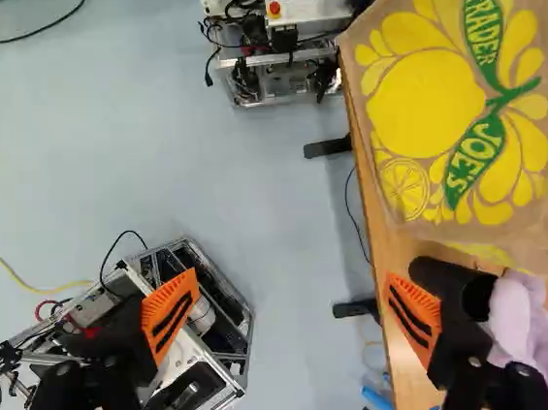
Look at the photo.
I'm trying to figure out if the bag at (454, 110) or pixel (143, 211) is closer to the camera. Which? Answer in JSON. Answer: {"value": "bag at (454, 110)"}
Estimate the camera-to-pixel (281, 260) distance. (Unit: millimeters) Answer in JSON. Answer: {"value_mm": 1196}
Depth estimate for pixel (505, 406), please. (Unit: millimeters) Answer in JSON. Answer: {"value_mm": 84}
